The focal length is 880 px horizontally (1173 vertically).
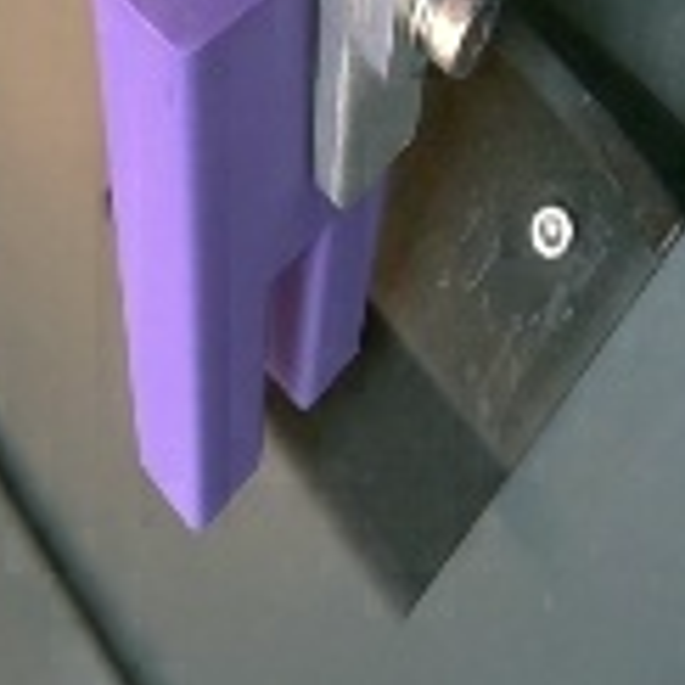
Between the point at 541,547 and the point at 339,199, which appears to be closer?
the point at 339,199

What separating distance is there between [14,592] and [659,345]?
0.758 feet

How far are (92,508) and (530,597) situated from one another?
159mm

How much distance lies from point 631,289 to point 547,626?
0.075 meters

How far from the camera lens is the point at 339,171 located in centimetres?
13.9

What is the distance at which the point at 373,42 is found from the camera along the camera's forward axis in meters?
0.118

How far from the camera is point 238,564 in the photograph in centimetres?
29.1

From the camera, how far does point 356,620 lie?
10.78 inches

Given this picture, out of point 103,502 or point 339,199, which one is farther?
point 103,502

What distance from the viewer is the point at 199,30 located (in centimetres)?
10.9

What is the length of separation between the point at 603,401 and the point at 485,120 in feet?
0.201

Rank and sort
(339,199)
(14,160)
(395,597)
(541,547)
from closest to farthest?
(339,199)
(395,597)
(541,547)
(14,160)

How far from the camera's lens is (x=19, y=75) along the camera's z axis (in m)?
0.303

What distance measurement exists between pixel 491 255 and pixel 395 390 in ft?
0.122

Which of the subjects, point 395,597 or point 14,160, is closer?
point 395,597

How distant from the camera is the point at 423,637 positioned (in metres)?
0.264

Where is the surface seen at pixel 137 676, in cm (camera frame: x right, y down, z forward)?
(-7.5, 9.1, 32.1)

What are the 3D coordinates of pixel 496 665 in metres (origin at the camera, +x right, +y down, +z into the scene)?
(0.043, 0.067, 0.255)

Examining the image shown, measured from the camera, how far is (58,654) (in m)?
0.314

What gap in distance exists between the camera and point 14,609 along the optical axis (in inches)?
12.47

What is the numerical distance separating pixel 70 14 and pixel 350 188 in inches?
7.30

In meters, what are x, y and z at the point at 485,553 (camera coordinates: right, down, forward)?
(0.039, 0.043, 0.251)

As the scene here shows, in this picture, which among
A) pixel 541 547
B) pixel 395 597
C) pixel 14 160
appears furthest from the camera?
pixel 14 160
